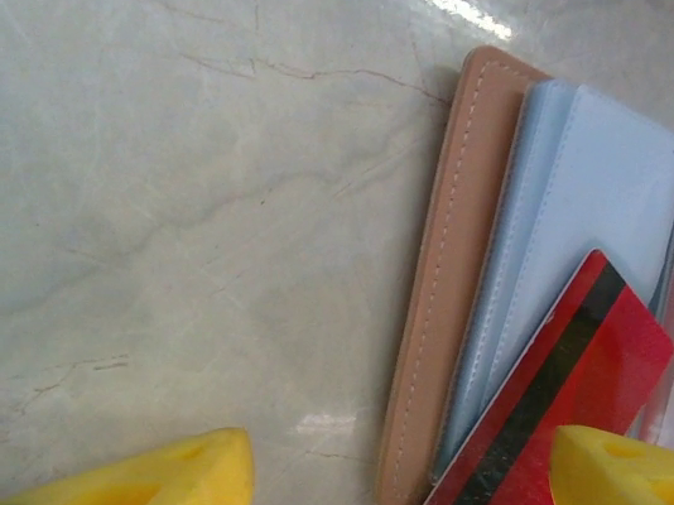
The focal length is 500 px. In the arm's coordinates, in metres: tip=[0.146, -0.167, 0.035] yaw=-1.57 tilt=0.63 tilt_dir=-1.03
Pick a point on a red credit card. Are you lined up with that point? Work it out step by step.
Red credit card: at (528, 466)
Going straight down, the gripper lands at: (350, 412)
Offset right in the picture ≈ 0.041 m
Offset up in the picture ≈ -0.019 m
Picture right, in the arm's axes = (cos(yaw), sin(yaw)) = (cos(-1.57), sin(-1.57)) = (0.001, -1.000)
Picture up, in the arm's axes = (-sin(yaw), cos(yaw)) = (1.000, 0.001)
Move = offset right × picture right + offset up × picture up = 0.041 × (0.001, -1.000) + (-0.019) × (1.000, 0.001) = (-0.019, -0.041) m
Target = tip + move = (0.146, -0.167) + (-0.019, -0.041) = (0.127, -0.208) m
Length of the move = √((-0.019)² + (-0.041)²) = 0.045 m
Lined up (within 0.02 m)? 0.045 ≥ 0.02, so no
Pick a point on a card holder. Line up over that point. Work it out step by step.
Card holder: at (436, 278)
Going straight down, the gripper lands at: (350, 412)
Offset right in the picture ≈ 0.018 m
Offset up in the picture ≈ 0.030 m
Picture right, in the arm's axes = (cos(yaw), sin(yaw)) = (cos(-1.57), sin(-1.57)) = (0.001, -1.000)
Picture up, in the arm's axes = (-sin(yaw), cos(yaw)) = (1.000, 0.001)
Move = offset right × picture right + offset up × picture up = 0.018 × (0.001, -1.000) + 0.030 × (1.000, 0.001) = (0.030, -0.018) m
Target = tip + move = (0.146, -0.167) + (0.030, -0.018) = (0.176, -0.185) m
Length of the move = √(0.030² + (-0.018)²) = 0.035 m
Already lined up (within 0.02 m)? 0.035 ≥ 0.02, so no
